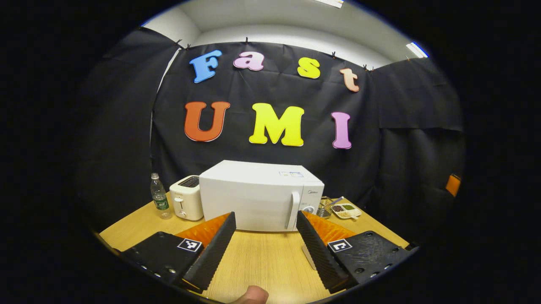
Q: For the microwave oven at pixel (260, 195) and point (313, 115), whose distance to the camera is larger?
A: Point (313, 115), I'd say.
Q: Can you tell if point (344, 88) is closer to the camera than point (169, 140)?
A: no
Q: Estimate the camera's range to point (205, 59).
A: Close to 0.699 m.
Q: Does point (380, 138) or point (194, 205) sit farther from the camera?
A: Farther: point (380, 138)
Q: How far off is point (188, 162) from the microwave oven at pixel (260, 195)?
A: Around 0.638 m, point to point.
